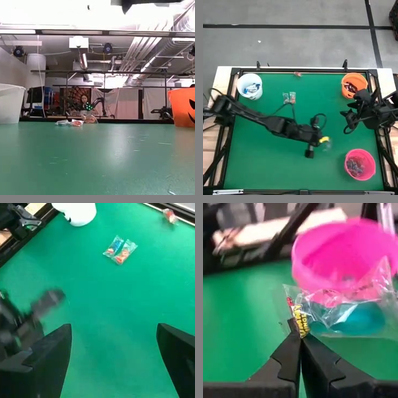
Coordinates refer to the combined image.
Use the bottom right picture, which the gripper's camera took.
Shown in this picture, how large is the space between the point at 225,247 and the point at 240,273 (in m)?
0.092

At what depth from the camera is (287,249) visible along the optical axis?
1.484ft

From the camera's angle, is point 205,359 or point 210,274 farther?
point 210,274

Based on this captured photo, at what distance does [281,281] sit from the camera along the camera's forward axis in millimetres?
414

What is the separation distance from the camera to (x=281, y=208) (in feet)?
5.884

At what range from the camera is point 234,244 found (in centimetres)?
49.1

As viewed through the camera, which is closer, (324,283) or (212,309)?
(324,283)

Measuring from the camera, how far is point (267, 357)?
30.6cm

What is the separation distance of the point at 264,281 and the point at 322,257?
0.131 m

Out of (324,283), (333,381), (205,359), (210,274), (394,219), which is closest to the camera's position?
(333,381)

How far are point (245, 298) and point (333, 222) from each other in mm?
211

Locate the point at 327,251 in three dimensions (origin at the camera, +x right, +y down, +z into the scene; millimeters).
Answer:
(45, -85, 360)

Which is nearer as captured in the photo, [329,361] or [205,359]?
[329,361]

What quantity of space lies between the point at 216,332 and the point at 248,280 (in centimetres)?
13.3

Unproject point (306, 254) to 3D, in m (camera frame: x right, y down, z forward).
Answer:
(0.009, -0.077, 0.343)

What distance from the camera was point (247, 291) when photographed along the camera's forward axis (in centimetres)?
40.0

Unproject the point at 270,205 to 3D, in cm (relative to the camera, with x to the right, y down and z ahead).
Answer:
(-26.9, -83.1, 175.6)

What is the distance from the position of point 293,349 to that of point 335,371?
0.022m

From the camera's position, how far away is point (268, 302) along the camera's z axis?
38.0 centimetres

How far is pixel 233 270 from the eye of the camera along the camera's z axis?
44.4 cm

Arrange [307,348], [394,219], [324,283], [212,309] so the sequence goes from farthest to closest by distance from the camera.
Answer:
[394,219], [212,309], [324,283], [307,348]

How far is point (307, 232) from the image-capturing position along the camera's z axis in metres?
0.319

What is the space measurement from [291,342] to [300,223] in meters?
0.357
